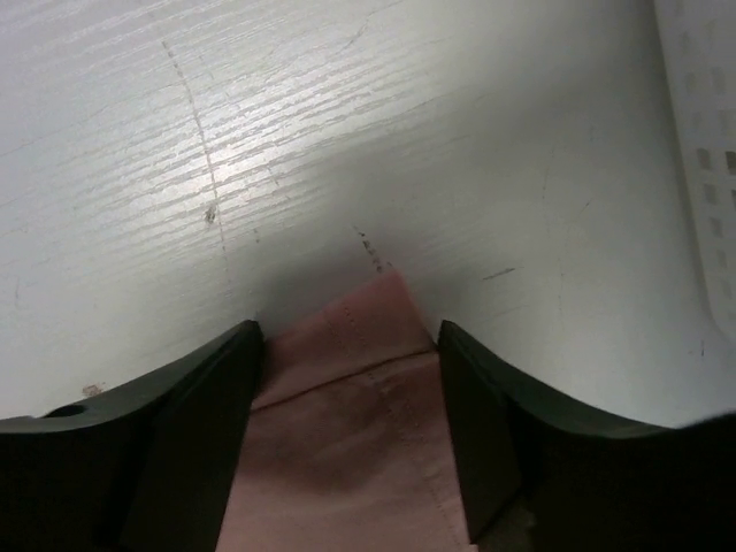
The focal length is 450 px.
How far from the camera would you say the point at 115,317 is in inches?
5.63

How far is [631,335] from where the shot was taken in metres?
0.160

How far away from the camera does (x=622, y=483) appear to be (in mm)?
50

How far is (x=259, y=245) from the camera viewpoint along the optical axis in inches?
5.57

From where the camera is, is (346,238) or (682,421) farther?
(682,421)

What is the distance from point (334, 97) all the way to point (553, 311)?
10.1cm

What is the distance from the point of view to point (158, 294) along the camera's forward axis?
0.142 m

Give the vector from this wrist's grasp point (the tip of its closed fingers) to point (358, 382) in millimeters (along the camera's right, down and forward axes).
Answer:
(3, 18, 6)

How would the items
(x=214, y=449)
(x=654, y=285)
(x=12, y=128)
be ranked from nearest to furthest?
(x=214, y=449)
(x=12, y=128)
(x=654, y=285)

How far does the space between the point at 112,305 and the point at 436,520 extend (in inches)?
5.51

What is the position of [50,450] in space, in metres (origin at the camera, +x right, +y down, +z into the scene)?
(-0.037, 0.019, 0.052)

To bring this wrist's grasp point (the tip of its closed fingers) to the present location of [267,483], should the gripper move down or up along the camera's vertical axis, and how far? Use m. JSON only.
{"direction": "down", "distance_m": 0.056}

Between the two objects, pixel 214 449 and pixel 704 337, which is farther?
pixel 704 337

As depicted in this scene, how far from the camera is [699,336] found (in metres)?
0.163

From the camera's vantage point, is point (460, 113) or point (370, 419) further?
point (370, 419)

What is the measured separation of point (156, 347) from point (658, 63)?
183 mm

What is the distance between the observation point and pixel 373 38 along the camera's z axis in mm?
129

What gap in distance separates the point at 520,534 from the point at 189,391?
0.221ft

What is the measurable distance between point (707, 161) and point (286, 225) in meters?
0.124

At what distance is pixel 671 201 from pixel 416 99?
9.3cm

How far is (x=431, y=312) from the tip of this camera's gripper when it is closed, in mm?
29

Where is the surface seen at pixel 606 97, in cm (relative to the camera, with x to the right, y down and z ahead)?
(7.4, -5.8, 13.9)

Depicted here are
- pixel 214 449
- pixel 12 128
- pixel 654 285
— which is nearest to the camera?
pixel 214 449

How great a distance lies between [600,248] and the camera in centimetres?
15.2

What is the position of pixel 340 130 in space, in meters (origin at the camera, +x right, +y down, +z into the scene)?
(-0.008, -0.046, 0.135)

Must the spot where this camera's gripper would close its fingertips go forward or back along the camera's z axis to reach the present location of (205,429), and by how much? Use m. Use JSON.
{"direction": "back", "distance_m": 0.049}

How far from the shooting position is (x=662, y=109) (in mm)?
142
